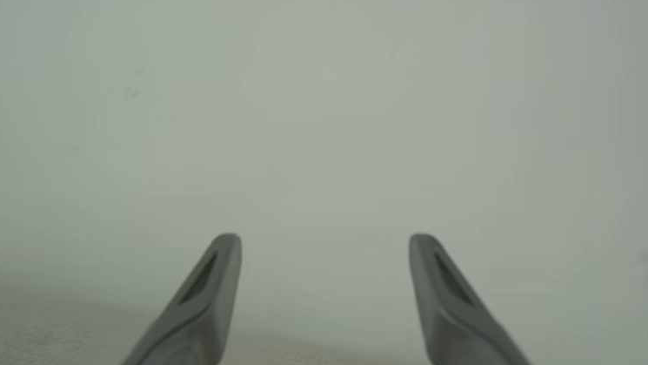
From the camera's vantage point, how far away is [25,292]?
0.52 metres

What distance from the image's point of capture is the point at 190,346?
7.4 centimetres

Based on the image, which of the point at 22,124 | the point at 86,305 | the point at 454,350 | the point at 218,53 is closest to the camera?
the point at 454,350

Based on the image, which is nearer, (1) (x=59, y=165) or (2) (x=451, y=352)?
(2) (x=451, y=352)

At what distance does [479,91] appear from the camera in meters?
0.52

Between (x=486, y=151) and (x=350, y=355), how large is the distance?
0.30m

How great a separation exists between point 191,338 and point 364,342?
0.57 meters

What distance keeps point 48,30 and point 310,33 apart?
392 mm

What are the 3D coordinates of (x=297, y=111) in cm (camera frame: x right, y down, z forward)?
(-3.5, -9.4, 57.1)

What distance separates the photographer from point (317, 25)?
0.55 meters

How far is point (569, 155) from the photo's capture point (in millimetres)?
514

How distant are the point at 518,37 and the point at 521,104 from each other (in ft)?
0.25

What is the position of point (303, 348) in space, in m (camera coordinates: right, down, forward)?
(-0.022, 0.183, 0.457)

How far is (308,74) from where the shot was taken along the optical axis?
560 mm

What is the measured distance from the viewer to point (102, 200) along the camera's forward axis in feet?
2.15

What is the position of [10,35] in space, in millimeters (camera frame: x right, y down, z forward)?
(-470, -220, 643)

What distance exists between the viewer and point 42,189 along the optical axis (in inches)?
26.67

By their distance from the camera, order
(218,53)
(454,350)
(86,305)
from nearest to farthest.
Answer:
1. (454,350)
2. (86,305)
3. (218,53)

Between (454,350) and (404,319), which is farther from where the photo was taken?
(404,319)

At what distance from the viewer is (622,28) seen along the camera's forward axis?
48.2 cm

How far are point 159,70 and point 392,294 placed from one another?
44.8 cm

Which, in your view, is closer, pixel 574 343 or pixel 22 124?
pixel 574 343

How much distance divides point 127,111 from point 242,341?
37.7 centimetres
